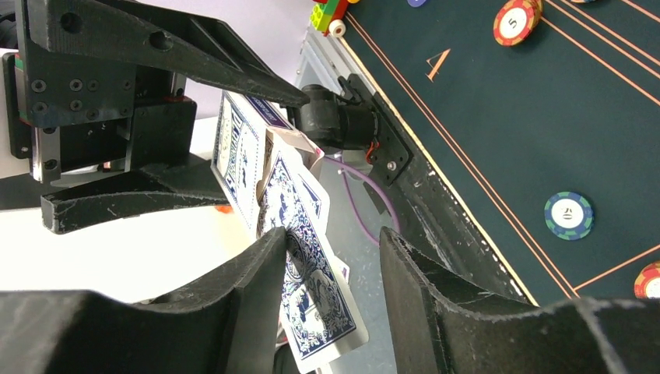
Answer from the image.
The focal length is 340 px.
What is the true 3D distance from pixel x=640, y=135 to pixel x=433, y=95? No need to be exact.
About 223 millimeters
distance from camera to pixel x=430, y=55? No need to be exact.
About 435 millimeters
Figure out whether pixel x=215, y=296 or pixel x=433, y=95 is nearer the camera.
Pixel x=215, y=296
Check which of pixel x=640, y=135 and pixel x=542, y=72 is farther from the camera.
Pixel x=542, y=72
